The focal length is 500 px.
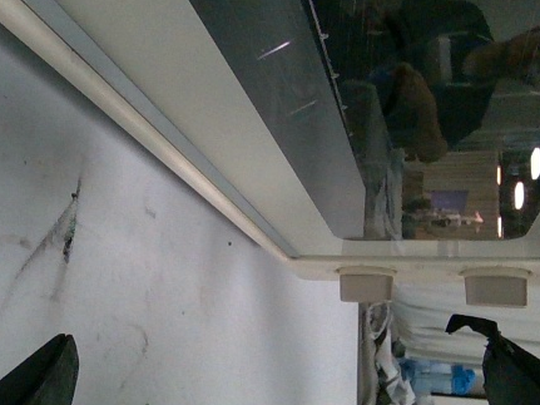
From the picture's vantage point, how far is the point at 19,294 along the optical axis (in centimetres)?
14.1

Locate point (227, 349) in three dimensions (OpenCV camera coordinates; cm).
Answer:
(-2.6, 8.8, 29.6)

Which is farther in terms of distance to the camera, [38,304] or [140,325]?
[140,325]

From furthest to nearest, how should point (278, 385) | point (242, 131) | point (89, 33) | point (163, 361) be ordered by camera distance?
point (278, 385), point (163, 361), point (242, 131), point (89, 33)

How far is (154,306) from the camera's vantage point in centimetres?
21.6

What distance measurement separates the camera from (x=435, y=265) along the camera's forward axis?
0.986 feet

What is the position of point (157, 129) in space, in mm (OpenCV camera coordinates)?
(-36, -23, 160)

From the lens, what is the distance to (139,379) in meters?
0.20

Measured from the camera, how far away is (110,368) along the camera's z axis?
0.598 feet

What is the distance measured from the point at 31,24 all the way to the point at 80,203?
74mm

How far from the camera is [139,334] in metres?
0.20

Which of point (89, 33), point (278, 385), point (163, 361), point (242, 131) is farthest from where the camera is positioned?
point (278, 385)

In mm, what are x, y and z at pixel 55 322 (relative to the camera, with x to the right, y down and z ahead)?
(-70, 39, 155)

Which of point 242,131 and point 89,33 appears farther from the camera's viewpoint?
point 242,131

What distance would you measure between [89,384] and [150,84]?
10.6 centimetres

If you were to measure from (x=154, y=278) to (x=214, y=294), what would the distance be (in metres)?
0.07

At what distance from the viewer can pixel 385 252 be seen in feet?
0.94

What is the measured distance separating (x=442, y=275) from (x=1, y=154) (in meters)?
0.26

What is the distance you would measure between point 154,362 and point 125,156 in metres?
0.09

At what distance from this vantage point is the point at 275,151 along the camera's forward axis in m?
0.18

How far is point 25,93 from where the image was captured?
149mm

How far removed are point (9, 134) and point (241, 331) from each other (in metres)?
0.21

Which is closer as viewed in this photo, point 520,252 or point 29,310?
point 29,310
